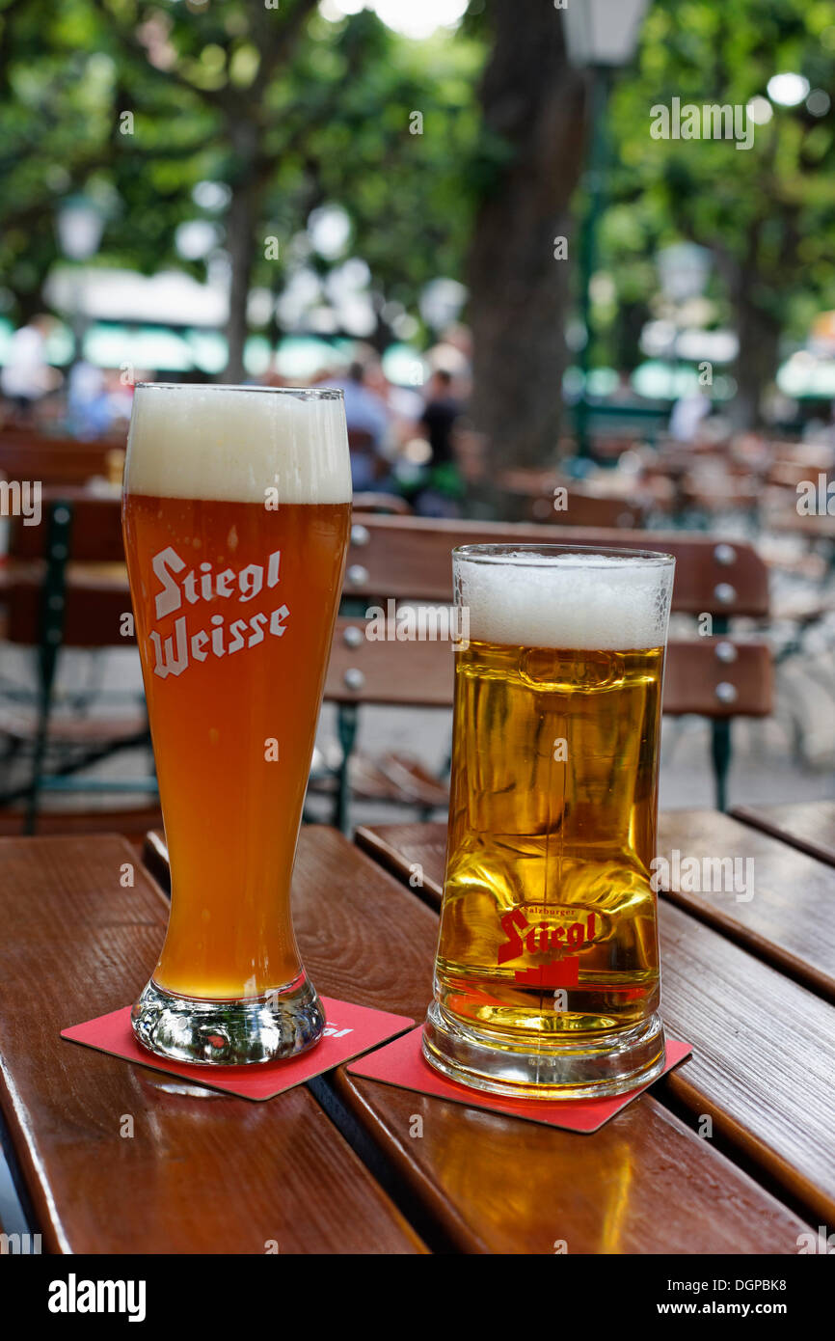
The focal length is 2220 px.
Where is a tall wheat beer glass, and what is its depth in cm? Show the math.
Position in the image: (230, 691)
Edge pixels: (226, 1061), (236, 391)
Apparent size = √((236 - 226)² + (1061 - 391)²) = 670 px
Actual size ≈ 23.7 cm
Distance = focal length · actual size / apparent size = 2220 · 23.7 / 670 = 78.5 cm
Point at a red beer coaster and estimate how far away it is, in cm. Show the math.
Position in the image: (261, 1075)
Edge pixels: (64, 1037), (412, 1024)
Apparent size = √((412 - 64)² + (1037 - 1024)²) = 348 px
Actual size ≈ 12.4 cm
Distance = focal length · actual size / apparent size = 2220 · 12.4 / 348 = 79.1 cm
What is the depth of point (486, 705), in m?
0.786
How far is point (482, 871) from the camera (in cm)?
78.1
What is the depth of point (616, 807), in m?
0.778
